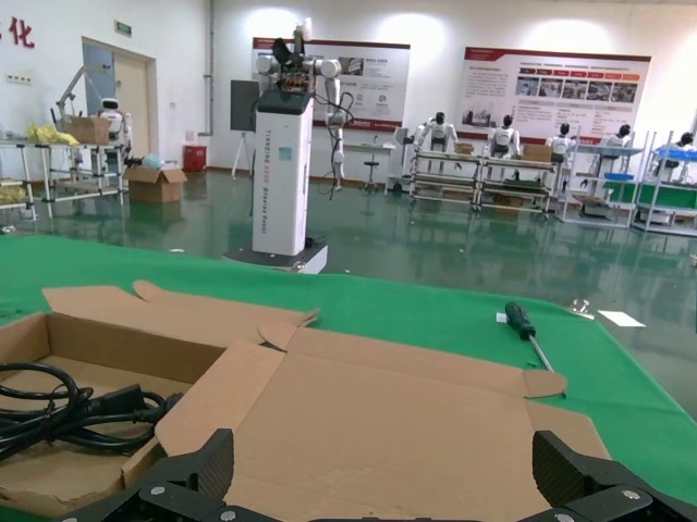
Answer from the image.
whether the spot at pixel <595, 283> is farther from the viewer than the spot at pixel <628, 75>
no
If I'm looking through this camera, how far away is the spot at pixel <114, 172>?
approx. 5.08 m
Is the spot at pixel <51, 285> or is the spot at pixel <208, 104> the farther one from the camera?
the spot at pixel <208, 104>
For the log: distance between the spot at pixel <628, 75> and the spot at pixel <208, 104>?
approx. 6.23 m
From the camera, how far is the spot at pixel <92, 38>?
approx. 5.20 m
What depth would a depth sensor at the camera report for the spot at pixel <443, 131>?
approx. 5.93 m
